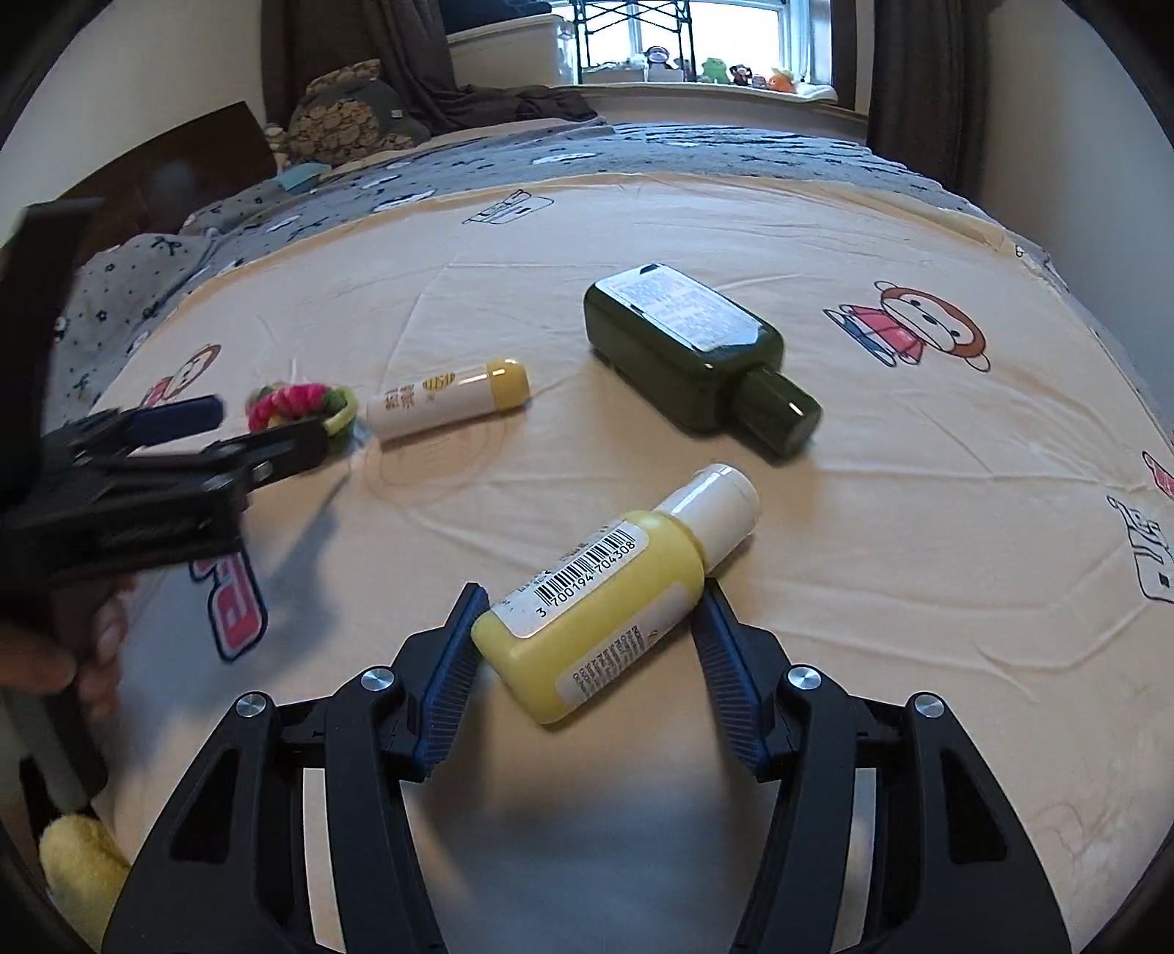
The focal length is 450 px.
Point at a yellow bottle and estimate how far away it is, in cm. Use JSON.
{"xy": [564, 634], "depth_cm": 9.1}
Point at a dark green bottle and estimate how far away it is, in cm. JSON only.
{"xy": [690, 349], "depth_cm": 14.8}
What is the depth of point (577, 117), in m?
1.096
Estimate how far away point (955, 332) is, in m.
0.196
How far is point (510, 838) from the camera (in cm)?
8.2
